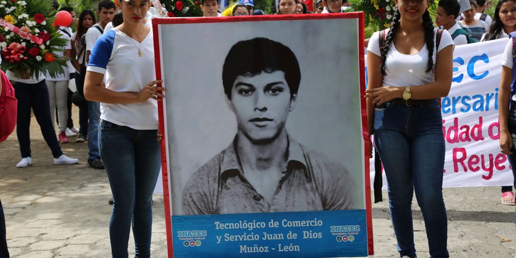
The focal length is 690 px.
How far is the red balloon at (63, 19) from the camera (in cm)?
1003.9
